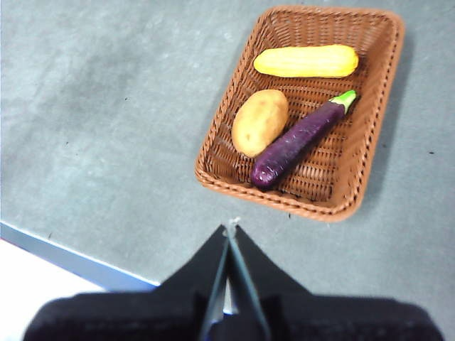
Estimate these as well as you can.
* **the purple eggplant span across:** 3.3 centimetres
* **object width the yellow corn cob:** 3.8 centimetres
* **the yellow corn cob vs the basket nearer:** the basket
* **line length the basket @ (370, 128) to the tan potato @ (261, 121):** 12.1 centimetres
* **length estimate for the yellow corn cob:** 13.5 centimetres
